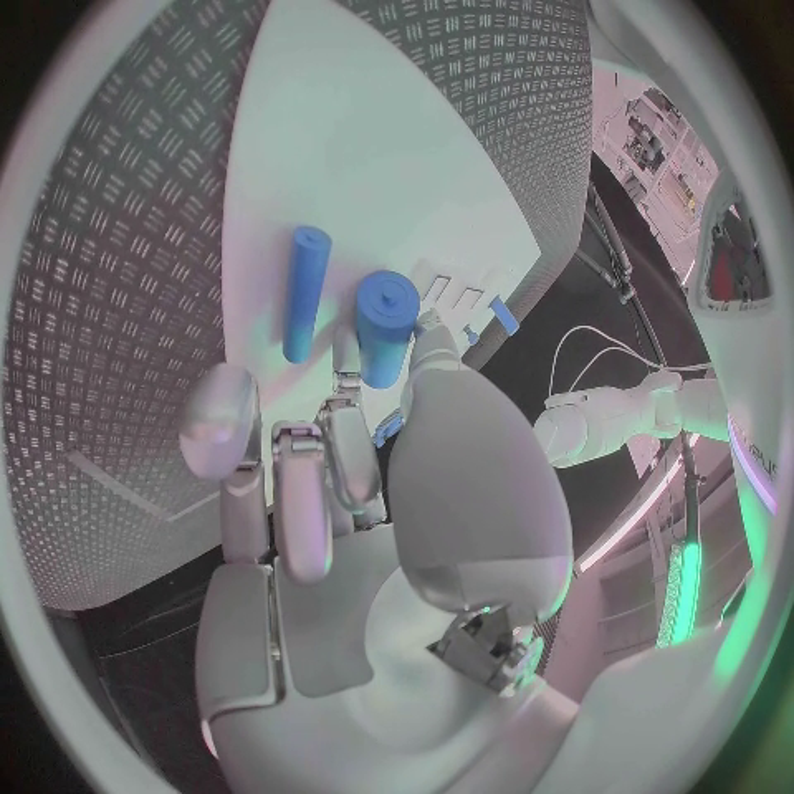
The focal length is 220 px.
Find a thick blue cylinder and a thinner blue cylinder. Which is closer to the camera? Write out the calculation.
Thick blue cylinder: pixel (387, 326), depth ≈ 10.9 cm
Thinner blue cylinder: pixel (306, 293), depth ≈ 7.5 cm
Depths: 7.5 < 10.9
Closer: thinner blue cylinder
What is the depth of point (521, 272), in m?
0.267
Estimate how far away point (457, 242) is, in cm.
13.3
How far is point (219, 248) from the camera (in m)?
0.058
